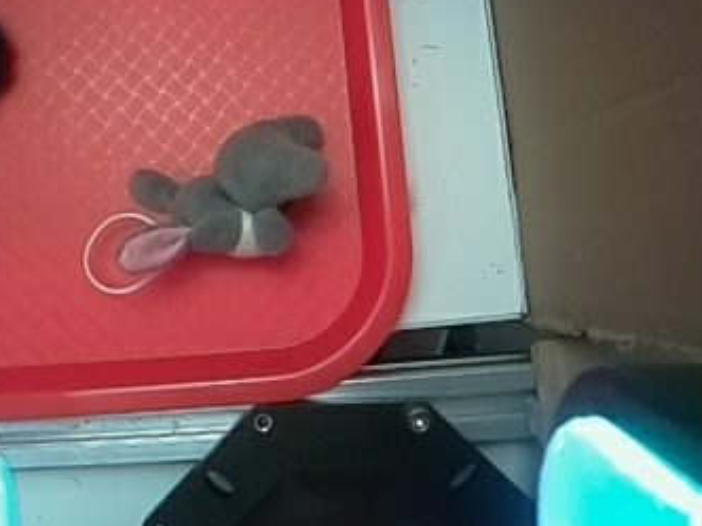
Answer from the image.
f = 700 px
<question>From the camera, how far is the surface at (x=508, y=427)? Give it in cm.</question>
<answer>It's 32.9cm away.</answer>
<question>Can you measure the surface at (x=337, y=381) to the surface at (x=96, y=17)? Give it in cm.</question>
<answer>I'd say 19.4cm.</answer>
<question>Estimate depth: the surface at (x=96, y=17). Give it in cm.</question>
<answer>Around 29.3cm.</answer>
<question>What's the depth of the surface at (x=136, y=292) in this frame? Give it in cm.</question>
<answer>The depth is 30.2cm.</answer>
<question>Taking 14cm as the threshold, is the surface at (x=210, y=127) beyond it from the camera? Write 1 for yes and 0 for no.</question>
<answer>1</answer>
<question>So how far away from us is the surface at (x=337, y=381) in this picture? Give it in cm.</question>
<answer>Close to 30.9cm.</answer>
